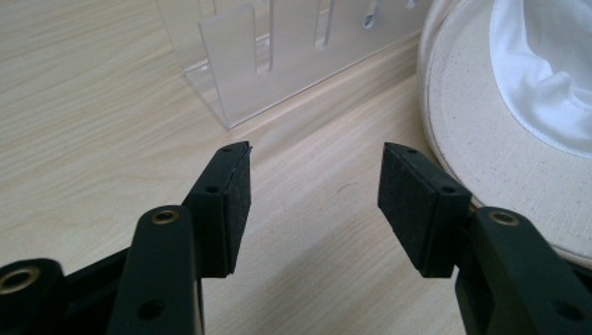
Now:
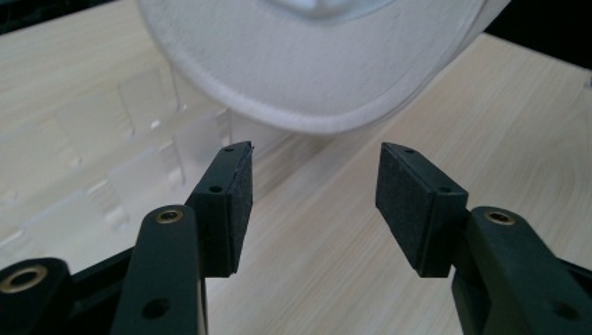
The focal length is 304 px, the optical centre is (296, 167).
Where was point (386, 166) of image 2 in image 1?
on the gripper
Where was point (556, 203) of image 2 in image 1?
out of view
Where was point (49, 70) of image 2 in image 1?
out of view
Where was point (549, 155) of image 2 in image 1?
out of view
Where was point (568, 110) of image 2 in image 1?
out of view
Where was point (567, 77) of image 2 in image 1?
out of view
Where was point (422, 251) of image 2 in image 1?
on the gripper
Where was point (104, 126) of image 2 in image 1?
out of view
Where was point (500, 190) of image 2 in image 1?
out of view
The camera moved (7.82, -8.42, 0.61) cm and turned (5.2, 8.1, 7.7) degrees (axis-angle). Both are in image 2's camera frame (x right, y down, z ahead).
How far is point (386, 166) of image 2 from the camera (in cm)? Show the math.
In image 1: it moves with the camera, so can't triangulate
Depth by eye ≈ 11.1 cm
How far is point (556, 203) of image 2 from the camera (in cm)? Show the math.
In image 1: out of view, so can't triangulate
Depth by eye ≈ 22.8 cm
